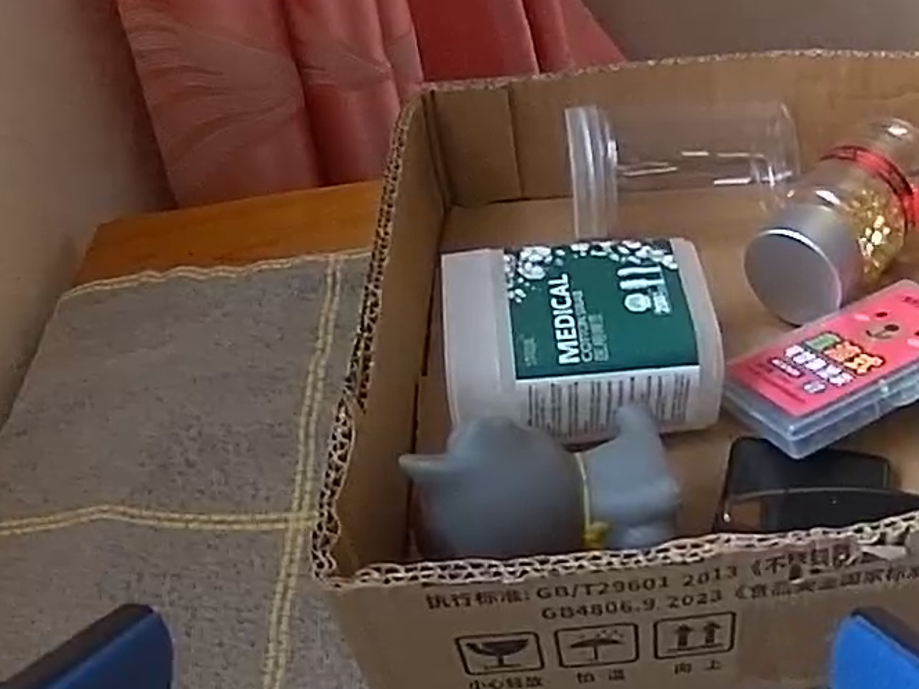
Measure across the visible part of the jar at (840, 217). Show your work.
Physical span ≈ 4.6 cm
Edge pixels: (792, 182), (895, 258)
Span in the image = √((895 − 792)² + (258 − 182)²) = 128 px
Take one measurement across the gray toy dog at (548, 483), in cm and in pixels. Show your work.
Physical span ≈ 6.7 cm
Edge pixels: (417, 496), (671, 472)
Span in the image = √((671 − 417)² + (496 − 472)²) = 255 px
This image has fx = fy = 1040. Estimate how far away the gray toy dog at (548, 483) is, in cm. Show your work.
Distance = focal length × physical span ÷ span in the image = 1040 × 6.7 ÷ 255 = 27.3 cm
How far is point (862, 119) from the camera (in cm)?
41.3
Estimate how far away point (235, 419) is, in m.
0.381
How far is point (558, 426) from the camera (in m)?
0.302
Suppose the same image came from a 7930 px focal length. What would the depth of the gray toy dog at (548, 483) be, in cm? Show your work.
Distance = focal length × physical span ÷ span in the image = 7930 × 6.7 ÷ 255 = 208.4 cm
